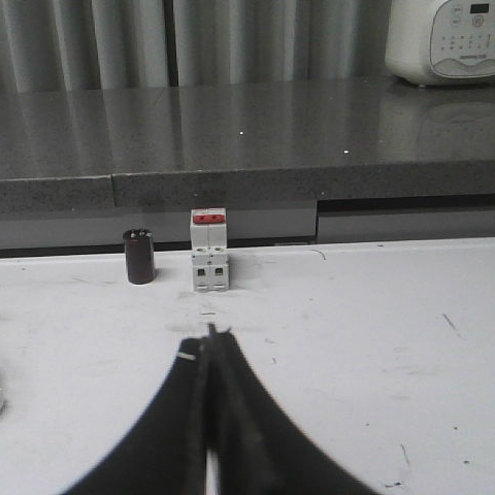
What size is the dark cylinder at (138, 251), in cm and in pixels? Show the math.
True size ≈ 5.8 cm
Edges: (136, 229), (142, 283)
Size in the image = √((142 − 136)² + (283 − 229)²) = 54 px
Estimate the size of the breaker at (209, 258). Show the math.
True size ≈ 8.2 cm
Edges: (207, 208), (211, 290)
Size in the image = √((211 − 207)² + (290 − 208)²) = 82 px
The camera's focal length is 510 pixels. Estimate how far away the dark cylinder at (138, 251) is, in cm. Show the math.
Distance = focal length × true size / size in the image = 510 × 5.8 / 54 = 54.8 cm
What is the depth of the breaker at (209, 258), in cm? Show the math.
Distance = focal length × true size / size in the image = 510 × 8.2 / 82 = 51.0 cm
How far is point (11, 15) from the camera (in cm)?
109.3
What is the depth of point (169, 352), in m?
0.43
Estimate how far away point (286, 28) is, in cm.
111.7
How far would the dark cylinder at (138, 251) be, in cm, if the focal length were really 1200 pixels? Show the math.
Distance = focal length × true size / size in the image = 1200 × 5.8 / 54 = 128.9 cm
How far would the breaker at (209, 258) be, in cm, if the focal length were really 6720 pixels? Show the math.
Distance = focal length × true size / size in the image = 6720 × 8.2 / 82 = 672.0 cm
